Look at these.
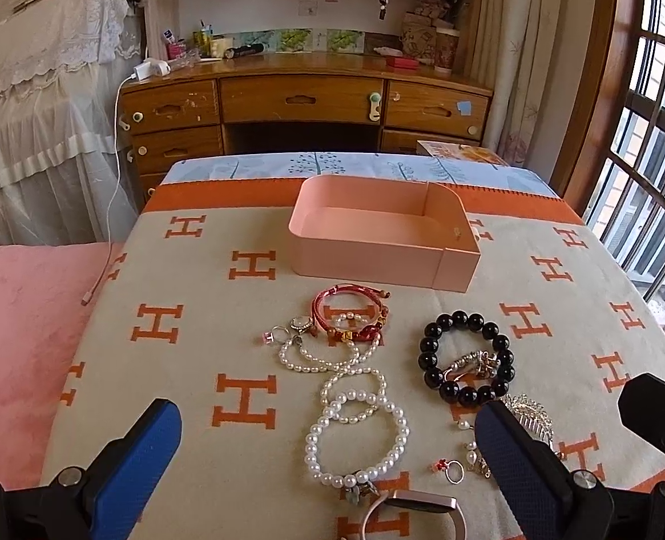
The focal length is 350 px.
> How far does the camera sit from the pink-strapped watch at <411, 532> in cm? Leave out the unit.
16.8
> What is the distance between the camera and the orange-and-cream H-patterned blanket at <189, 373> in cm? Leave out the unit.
24.9
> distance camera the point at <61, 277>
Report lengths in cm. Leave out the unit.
50.6
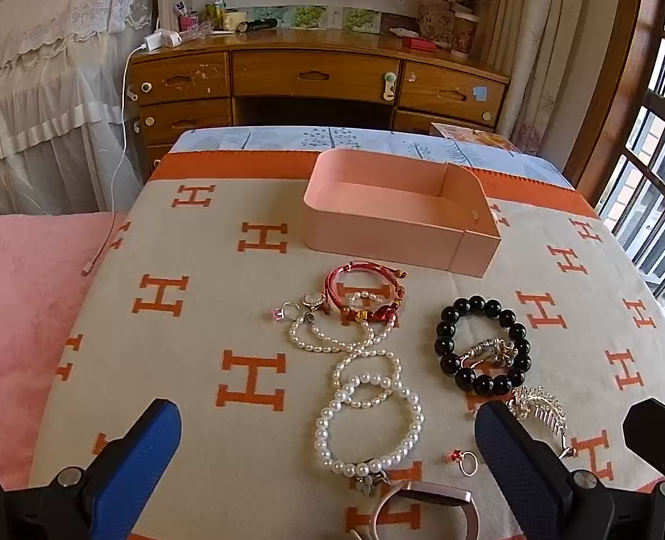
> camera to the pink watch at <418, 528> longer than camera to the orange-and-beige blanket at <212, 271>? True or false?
False
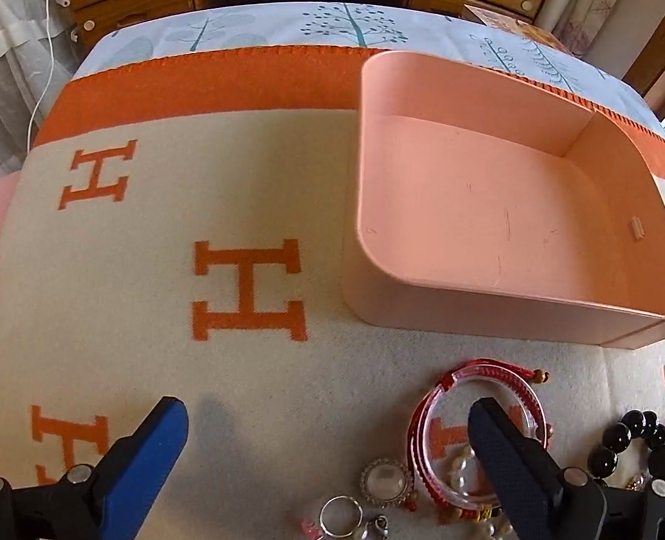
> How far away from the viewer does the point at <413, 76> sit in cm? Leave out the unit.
15.9
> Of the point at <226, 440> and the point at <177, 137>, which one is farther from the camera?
point at <177, 137>
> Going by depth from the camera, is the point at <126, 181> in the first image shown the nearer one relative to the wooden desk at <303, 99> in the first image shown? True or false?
False
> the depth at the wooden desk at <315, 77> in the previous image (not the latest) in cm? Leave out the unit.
92.7
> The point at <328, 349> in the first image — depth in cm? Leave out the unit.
27.4
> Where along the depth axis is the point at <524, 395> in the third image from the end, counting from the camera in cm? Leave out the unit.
22.9
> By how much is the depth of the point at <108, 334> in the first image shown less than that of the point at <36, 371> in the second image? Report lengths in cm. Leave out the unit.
5.4
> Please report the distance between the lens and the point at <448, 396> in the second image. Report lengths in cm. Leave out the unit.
22.8
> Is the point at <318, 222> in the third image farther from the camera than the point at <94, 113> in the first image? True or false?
False
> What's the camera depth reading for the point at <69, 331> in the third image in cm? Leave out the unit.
11.6
